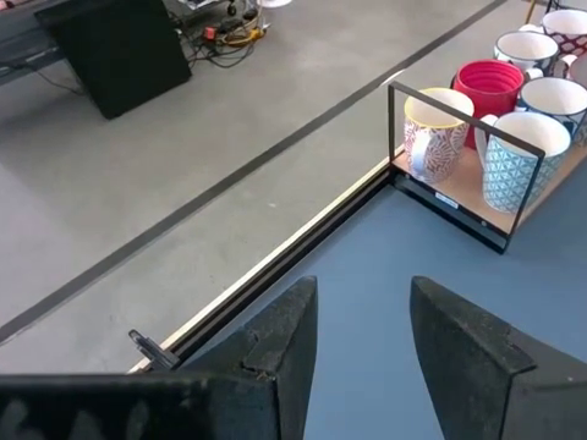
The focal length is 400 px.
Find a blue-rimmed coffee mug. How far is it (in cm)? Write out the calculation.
Location: (554, 97)
Edges: (525, 85), (583, 114)
Apparent span = √((583 - 525)² + (114 - 85)²) = 65 px
True span ≈ 7.9 cm
Distance = focal length · true span / apparent span = 400 · 7.9 / 65 = 48.6 cm
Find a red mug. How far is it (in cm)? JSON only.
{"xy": [489, 80], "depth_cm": 55.4}
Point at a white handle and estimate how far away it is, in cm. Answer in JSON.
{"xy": [421, 142], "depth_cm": 49.4}
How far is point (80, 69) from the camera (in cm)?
214.5
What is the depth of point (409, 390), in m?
0.44
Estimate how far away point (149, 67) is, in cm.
238.4
